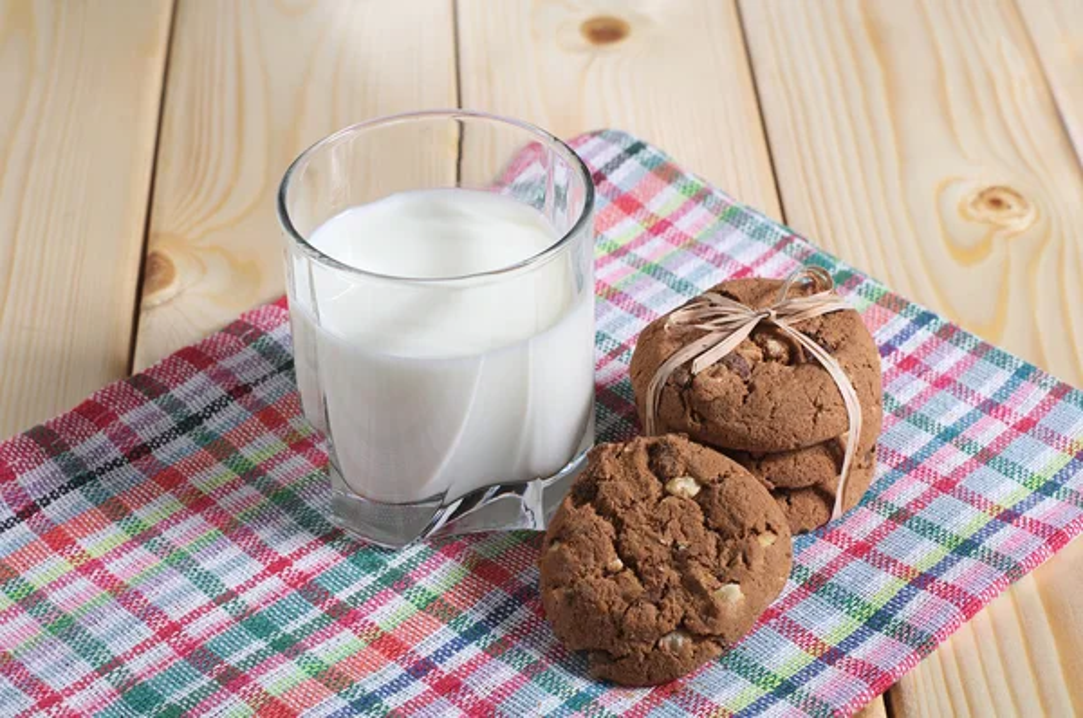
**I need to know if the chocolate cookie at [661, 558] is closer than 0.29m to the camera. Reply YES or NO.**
NO.

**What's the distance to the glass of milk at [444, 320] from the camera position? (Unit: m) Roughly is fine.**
0.57m.

